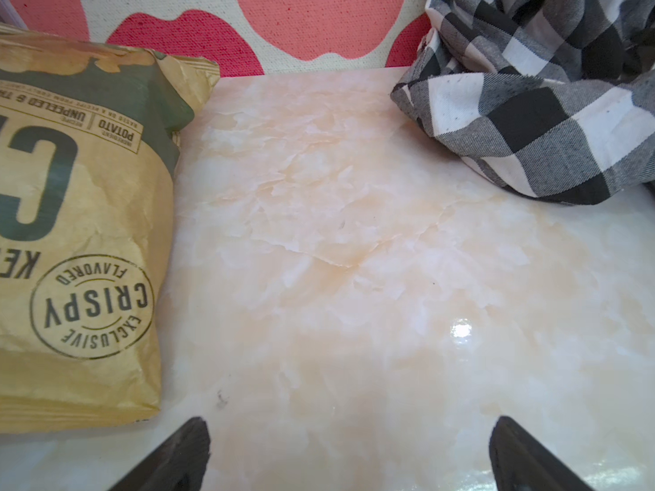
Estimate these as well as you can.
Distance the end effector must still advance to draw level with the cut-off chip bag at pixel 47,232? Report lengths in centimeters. 5.8 centimeters
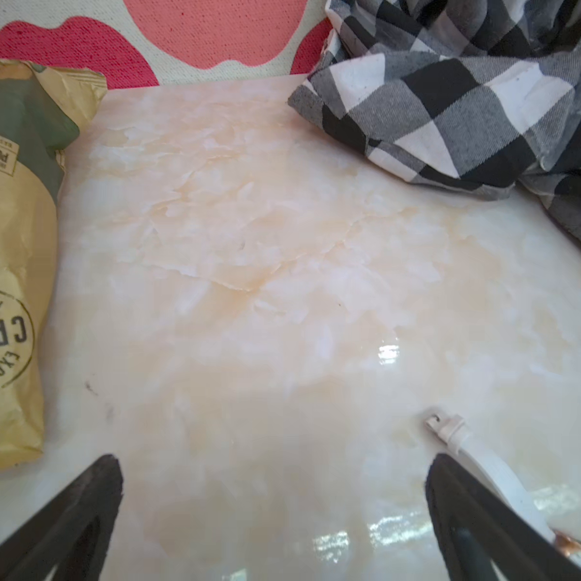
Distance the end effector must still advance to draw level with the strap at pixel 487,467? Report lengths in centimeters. 3.1 centimeters
